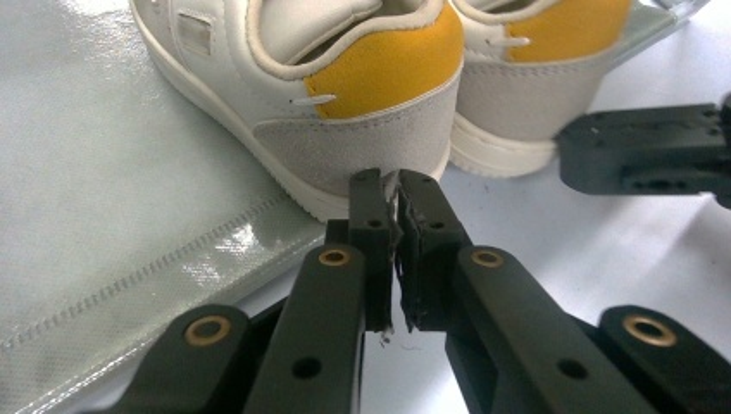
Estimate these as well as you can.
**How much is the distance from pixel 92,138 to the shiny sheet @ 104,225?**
It comes to 38 mm.

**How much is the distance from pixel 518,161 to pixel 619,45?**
It comes to 136 mm.

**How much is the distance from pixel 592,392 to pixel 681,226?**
It comes to 172 mm.

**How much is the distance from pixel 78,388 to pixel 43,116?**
It comes to 105 mm.

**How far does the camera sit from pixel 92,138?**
Approximately 145 mm.

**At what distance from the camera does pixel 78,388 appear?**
Looks like 110 mm.

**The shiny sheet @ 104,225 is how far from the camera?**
Roughly 132 mm.

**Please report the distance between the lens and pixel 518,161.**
Depth: 143 mm.

